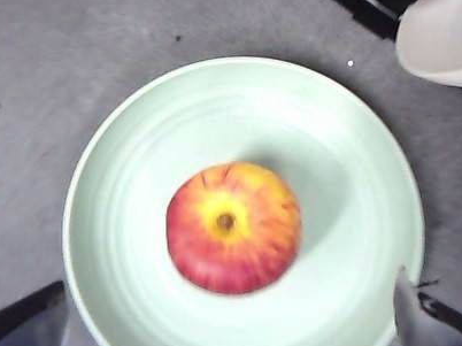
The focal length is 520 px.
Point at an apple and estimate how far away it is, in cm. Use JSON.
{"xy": [235, 214], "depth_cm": 24.6}
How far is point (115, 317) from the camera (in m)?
0.301
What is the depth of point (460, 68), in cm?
20.0
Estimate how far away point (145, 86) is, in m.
0.293
